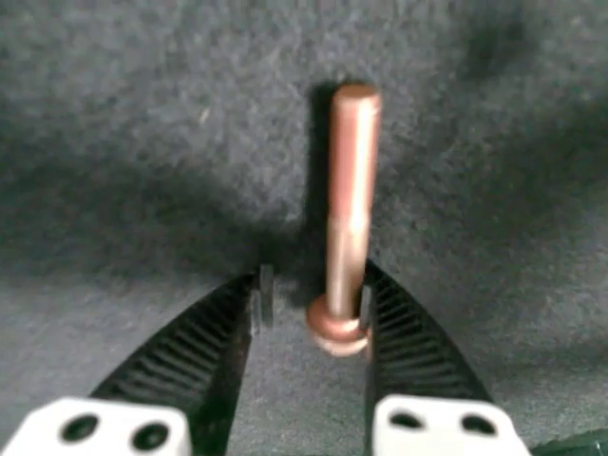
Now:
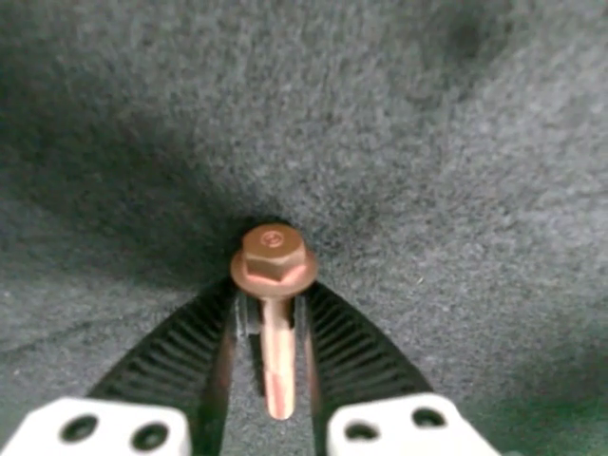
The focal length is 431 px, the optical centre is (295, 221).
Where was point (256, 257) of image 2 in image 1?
moved
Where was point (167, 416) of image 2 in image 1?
on the gripper
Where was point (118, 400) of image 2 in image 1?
on the gripper
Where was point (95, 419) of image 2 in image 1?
on the gripper
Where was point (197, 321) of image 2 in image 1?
on the gripper
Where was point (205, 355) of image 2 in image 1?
on the gripper
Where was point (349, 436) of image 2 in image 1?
on the gripper
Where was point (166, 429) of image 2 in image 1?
on the gripper
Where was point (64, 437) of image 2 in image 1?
on the gripper
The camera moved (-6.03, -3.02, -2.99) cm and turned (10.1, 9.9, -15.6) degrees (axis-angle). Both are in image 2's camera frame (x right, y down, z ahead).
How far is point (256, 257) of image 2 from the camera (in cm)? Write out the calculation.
Same point in image 1: it moved, so can't triangulate
Depth by eye: about 11.0 cm
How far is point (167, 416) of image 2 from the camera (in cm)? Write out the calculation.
Same point in image 1: it moves with the camera, so can't triangulate
Depth by eye: about 7.4 cm
